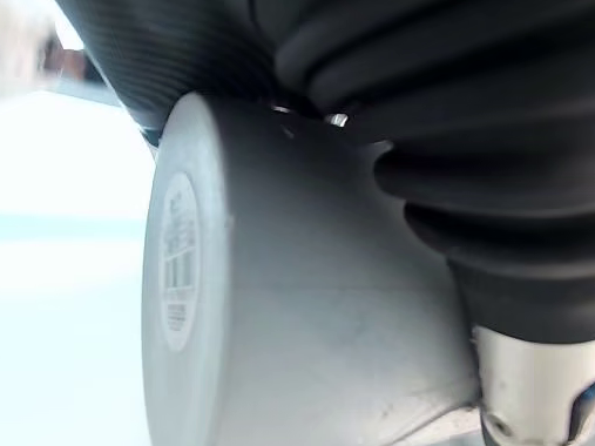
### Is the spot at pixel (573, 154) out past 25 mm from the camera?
Yes

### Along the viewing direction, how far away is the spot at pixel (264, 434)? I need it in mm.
64 mm

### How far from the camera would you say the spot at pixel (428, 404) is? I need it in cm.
7.4 cm

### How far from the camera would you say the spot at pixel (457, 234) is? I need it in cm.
6.3 cm

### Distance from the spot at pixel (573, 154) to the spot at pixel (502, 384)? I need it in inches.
1.9 in

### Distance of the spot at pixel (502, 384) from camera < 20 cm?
Yes

